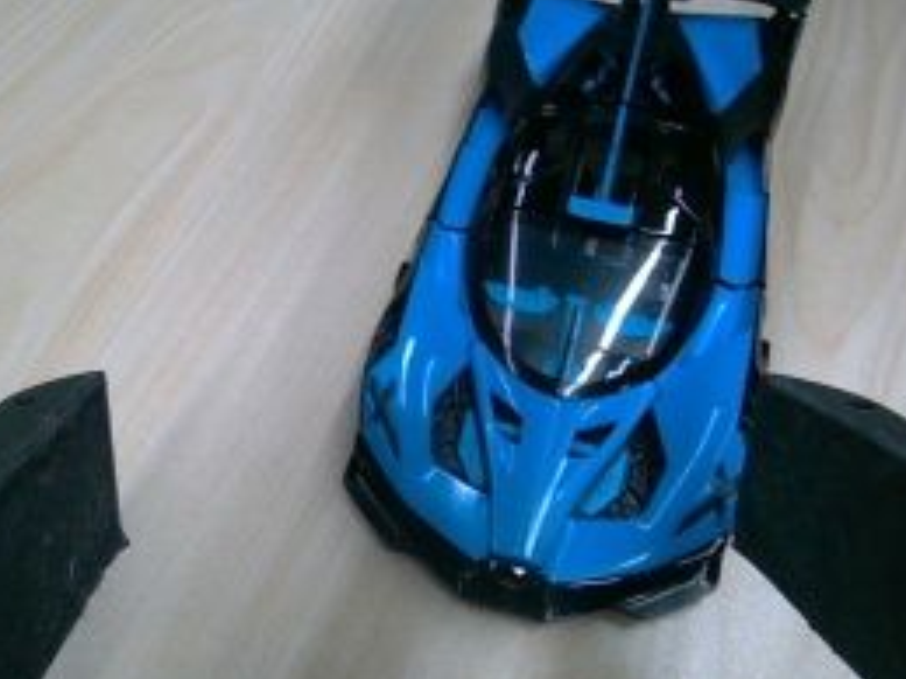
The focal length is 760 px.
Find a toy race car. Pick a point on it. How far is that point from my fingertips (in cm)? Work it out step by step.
Where the fingertips would meet: pixel (424, 411), depth: about 11.4 cm
Toy race car: pixel (564, 362), depth: about 13.1 cm
Forward = object depth - fingertip depth = 13.1 - 11.4 = 1.7 cm
Right of the fingertips: about 2.6 cm
Down from the fingertips: about -0.7 cm
Total distance = sqrt(forward^2 + right^2 + down^2) = sqrt(1.7^2 + 2.6^2 + (-0.7)^2) = 3.2 cm
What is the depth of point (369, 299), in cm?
17.0
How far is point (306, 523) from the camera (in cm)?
14.3
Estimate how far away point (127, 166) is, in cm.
19.8
